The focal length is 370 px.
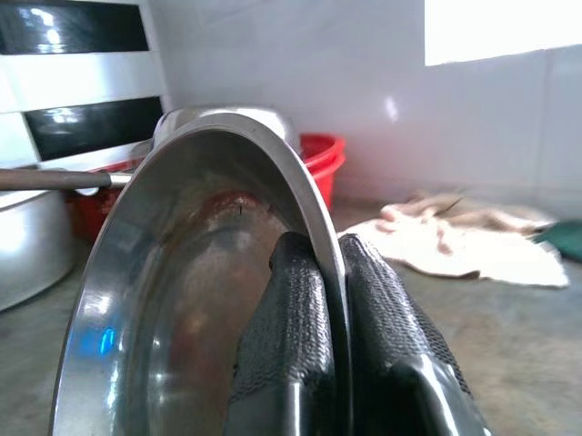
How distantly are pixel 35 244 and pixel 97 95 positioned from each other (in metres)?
0.45

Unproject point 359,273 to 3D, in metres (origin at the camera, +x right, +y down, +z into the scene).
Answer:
(0.014, 0.012, 0.075)

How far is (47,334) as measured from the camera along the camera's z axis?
35.2 cm

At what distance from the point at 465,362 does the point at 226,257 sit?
179mm

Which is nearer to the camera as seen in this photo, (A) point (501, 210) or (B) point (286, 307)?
(B) point (286, 307)

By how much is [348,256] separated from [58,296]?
0.45 meters

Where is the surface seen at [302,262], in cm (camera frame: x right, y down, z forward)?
(0.2, 1.0, 7.7)

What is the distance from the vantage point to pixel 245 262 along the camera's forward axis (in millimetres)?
157

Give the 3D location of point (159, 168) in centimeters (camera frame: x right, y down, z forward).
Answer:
(-6.0, -2.1, 16.9)

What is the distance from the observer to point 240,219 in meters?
0.16

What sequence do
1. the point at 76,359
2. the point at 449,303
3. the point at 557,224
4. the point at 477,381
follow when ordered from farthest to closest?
the point at 557,224
the point at 449,303
the point at 477,381
the point at 76,359

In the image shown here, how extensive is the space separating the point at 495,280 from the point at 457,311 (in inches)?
2.37

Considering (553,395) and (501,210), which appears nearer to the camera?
(553,395)

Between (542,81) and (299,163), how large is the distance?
416mm

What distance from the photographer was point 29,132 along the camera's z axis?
68.0cm

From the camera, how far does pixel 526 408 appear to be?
0.20m

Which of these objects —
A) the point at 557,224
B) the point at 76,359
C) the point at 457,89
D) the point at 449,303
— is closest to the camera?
the point at 76,359

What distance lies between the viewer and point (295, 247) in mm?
84

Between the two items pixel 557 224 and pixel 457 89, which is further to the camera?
pixel 457 89

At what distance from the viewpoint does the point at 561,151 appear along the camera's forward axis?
396 millimetres

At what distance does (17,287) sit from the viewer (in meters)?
0.40

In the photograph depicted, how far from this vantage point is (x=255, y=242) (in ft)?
0.50

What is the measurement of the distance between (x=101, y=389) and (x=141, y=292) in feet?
0.16
